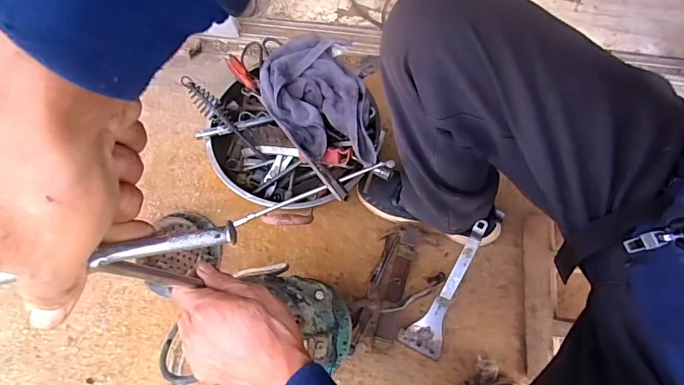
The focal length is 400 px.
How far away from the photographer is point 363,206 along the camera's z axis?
87.2 centimetres

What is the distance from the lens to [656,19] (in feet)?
3.688

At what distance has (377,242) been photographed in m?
0.855

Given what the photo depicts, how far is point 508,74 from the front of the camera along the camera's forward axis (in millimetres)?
365

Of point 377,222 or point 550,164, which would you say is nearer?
point 550,164

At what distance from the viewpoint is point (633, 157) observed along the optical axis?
1.368 feet

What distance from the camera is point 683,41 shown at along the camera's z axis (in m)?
1.096

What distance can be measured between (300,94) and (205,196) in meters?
0.335

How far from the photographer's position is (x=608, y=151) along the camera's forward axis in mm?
413

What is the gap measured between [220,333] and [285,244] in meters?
0.523

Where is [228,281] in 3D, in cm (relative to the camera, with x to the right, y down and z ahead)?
(-10.4, 8.2, 36.3)

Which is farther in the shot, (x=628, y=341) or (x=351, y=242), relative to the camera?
(x=351, y=242)

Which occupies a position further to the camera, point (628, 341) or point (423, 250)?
point (423, 250)

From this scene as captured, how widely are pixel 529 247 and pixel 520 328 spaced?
0.165 m

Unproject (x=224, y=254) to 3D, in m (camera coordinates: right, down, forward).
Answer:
(-0.252, 0.132, 0.844)

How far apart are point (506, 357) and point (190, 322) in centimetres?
67.1

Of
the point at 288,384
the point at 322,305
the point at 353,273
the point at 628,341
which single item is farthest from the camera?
the point at 353,273

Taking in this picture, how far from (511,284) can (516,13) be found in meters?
0.609

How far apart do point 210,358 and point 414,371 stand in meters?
0.552

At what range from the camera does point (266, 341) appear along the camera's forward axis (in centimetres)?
33.1

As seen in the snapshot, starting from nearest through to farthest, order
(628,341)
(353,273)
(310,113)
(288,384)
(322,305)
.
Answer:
(288,384) → (628,341) → (322,305) → (310,113) → (353,273)

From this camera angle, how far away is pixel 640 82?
1.348ft

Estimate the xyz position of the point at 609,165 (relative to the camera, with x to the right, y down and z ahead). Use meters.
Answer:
(0.273, -0.028, 0.419)
